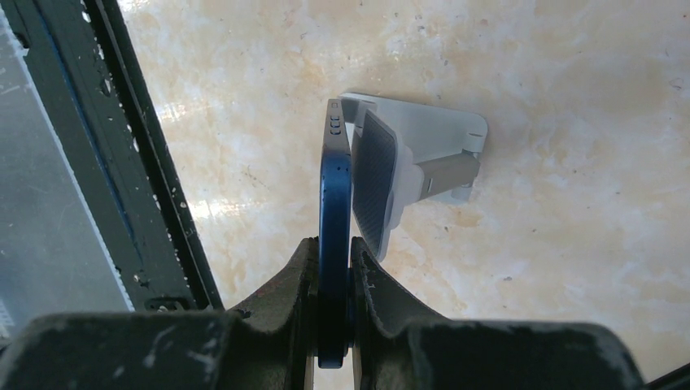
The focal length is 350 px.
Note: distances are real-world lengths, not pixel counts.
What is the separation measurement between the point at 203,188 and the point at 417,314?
32.6 cm

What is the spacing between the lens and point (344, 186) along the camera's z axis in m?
0.09

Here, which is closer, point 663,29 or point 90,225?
point 663,29

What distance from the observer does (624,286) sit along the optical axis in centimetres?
23.9

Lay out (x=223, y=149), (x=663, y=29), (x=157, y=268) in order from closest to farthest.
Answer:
1. (x=663, y=29)
2. (x=223, y=149)
3. (x=157, y=268)

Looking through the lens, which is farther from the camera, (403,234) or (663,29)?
(403,234)

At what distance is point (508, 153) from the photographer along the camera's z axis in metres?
0.24

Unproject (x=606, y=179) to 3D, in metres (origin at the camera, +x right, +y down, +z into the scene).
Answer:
(0.167, -0.012, 0.222)

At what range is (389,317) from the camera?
0.231 feet

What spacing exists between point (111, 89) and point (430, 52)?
1.044 feet

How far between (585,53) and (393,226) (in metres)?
0.16

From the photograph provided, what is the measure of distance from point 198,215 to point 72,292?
31.0 cm

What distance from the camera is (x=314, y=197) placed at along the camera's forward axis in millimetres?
309

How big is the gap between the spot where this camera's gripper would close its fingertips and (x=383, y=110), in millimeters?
143

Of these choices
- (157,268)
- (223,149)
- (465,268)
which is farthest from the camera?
(157,268)

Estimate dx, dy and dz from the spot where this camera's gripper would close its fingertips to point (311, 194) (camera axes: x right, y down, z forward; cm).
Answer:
(-2.6, -2.3, 16.0)

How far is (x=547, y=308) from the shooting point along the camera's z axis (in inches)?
10.41

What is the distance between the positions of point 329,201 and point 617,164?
0.22 metres

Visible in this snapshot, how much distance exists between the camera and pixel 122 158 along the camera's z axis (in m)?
0.38

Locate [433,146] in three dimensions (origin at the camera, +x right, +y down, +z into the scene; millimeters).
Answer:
(64, -37, 255)

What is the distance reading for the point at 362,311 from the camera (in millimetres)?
79

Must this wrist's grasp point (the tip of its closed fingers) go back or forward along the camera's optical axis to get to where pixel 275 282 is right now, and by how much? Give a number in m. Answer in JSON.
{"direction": "back", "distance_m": 0.055}

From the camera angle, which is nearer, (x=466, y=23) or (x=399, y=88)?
(x=466, y=23)

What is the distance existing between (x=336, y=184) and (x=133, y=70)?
13.60 inches

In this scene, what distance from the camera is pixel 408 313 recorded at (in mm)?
73

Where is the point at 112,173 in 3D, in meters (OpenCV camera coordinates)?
(-0.264, -0.027, 0.395)

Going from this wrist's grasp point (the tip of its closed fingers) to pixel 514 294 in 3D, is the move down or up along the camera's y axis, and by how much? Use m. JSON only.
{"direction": "down", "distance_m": 0.055}
